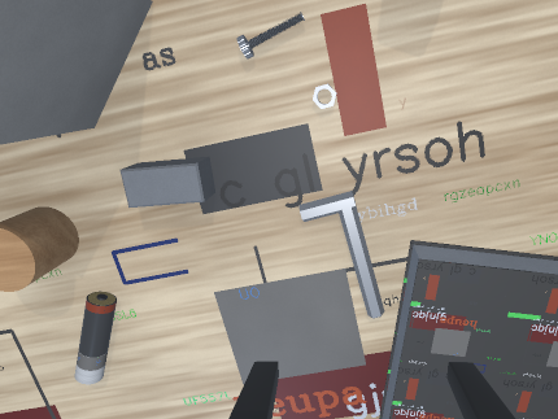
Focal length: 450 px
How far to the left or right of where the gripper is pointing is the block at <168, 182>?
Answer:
7.9 centimeters left
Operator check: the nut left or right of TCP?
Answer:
left
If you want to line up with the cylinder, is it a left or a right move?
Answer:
left
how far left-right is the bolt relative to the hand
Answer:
3.4 centimeters left
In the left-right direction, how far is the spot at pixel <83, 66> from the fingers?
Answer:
10.2 centimeters left
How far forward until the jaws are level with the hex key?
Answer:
10.6 centimeters
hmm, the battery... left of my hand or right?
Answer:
left
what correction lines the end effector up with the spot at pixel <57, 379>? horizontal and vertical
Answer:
16.3 centimeters left / 8.7 centimeters down
